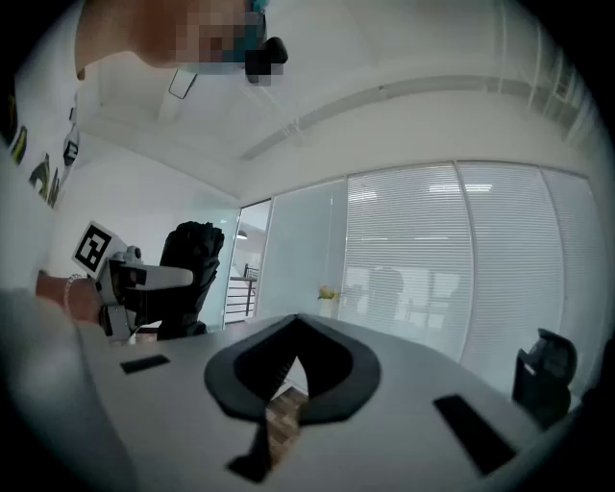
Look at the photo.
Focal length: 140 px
more distant: point <268, 163> or point <282, 216>: point <268, 163>
point <195, 190> depth (m): 2.0
depth to point <400, 136> (m): 1.2
